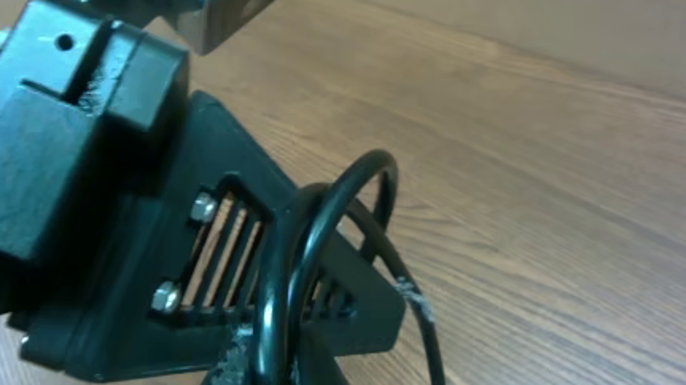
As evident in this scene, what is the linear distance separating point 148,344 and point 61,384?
0.512 metres

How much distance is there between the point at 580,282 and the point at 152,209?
0.448 meters

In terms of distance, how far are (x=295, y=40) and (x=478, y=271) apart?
0.468 m

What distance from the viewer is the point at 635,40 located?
556 mm

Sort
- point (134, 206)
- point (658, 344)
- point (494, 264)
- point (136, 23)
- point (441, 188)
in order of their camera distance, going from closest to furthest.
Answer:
point (134, 206)
point (136, 23)
point (658, 344)
point (494, 264)
point (441, 188)

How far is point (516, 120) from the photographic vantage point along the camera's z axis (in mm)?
598

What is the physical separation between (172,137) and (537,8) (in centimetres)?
59.5

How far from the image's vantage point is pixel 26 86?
0.079 metres

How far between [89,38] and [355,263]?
0.273ft

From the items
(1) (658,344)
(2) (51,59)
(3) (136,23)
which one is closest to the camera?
(2) (51,59)

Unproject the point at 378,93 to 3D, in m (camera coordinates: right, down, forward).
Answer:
(0.044, -0.130, 0.674)

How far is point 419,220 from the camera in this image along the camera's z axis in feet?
1.797

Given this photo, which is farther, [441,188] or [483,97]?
[483,97]

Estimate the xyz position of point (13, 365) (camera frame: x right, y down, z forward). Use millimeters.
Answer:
(-366, 193, 548)

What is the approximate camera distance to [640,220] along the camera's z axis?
49.7 cm

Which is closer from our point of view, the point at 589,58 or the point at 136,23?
the point at 136,23

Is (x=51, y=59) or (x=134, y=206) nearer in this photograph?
(x=51, y=59)

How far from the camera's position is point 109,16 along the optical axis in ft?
0.284

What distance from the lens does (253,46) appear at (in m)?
0.804

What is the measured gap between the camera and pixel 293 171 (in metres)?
0.627

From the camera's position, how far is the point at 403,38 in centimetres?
73.0

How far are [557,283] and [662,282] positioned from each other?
0.261 ft

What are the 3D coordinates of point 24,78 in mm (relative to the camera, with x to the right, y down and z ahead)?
(-53, -19, 79)
